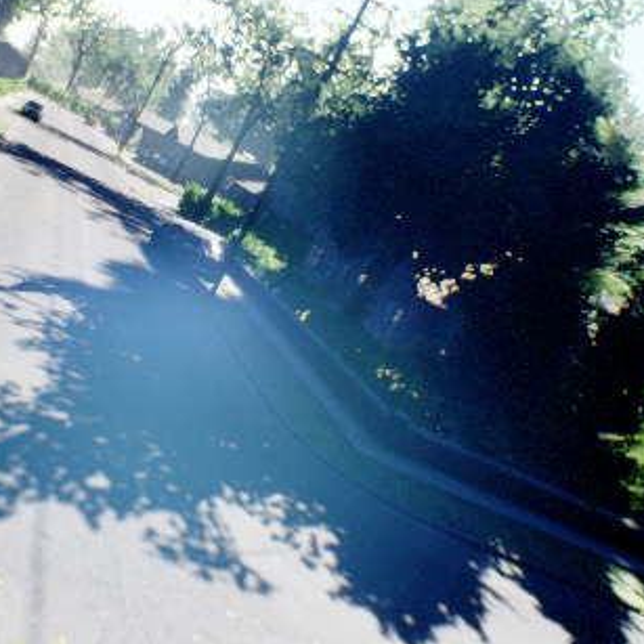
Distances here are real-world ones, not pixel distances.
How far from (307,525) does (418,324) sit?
2423 centimetres

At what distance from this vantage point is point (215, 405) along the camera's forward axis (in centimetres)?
1382

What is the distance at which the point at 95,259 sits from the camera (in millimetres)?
19738

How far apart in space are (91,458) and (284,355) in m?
12.2

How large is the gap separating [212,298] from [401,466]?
9.33 m

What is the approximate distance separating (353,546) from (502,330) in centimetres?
983

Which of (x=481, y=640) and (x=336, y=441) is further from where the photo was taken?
(x=336, y=441)

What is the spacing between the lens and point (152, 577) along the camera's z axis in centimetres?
771

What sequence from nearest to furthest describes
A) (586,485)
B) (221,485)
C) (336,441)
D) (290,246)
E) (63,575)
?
(63,575), (221,485), (336,441), (586,485), (290,246)

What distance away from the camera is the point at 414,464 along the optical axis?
1782 cm

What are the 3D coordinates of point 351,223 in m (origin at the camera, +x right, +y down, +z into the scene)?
(0.85, -3.29, 22.12)

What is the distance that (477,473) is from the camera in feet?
63.0

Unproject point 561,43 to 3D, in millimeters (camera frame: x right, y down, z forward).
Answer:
(7004, -8423, 20631)

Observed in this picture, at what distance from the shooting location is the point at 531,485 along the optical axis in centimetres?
1998

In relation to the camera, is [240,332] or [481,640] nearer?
[481,640]

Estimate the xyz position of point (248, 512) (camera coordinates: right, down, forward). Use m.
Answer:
(-1.17, 2.74, 10.46)

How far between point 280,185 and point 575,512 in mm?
40019

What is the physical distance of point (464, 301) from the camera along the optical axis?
1957cm

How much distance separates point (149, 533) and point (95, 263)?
494 inches

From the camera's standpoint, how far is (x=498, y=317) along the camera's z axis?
63.4 ft

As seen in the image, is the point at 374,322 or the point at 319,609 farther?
the point at 374,322

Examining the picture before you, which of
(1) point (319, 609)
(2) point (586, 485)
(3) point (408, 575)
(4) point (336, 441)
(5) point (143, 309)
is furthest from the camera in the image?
(2) point (586, 485)

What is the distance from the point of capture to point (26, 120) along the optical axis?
5200 cm
